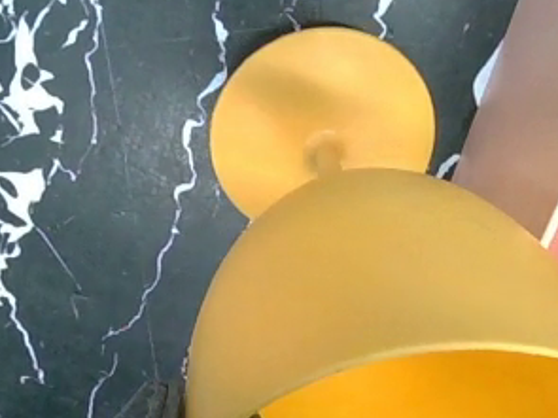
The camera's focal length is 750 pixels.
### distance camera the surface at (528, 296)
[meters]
0.105

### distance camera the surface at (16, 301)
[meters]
0.294

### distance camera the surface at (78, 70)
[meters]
0.261

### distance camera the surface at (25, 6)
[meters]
0.253

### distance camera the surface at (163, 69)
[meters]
0.261

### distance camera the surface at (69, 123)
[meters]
0.268

